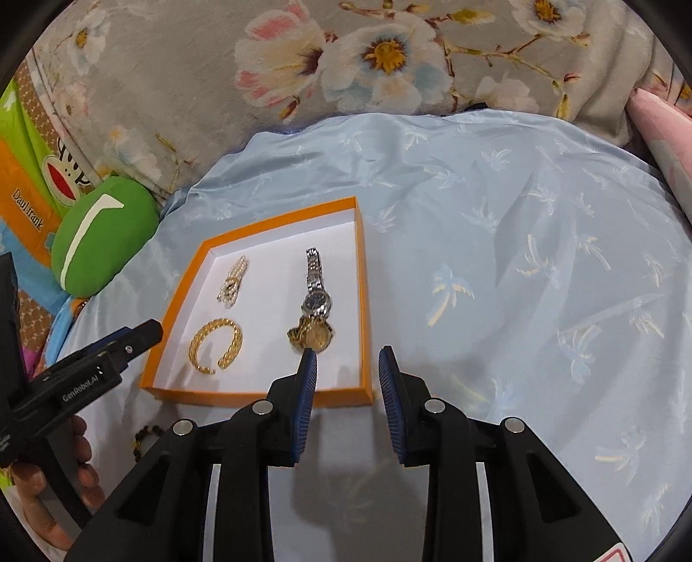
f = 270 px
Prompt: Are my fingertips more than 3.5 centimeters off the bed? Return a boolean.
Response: True

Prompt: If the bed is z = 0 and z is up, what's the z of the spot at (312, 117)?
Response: 8.1 centimeters

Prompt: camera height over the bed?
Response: 16.7 centimeters

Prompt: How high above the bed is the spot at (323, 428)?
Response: 0.0 centimeters

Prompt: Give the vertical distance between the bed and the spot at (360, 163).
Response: 1.9 centimeters

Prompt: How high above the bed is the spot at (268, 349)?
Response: 0.0 centimeters

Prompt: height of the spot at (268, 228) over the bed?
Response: 1.7 centimeters

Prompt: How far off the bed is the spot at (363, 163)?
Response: 1.9 centimeters

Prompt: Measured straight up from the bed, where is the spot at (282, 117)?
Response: 10.0 centimeters

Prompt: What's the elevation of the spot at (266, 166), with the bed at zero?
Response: 4.0 centimeters

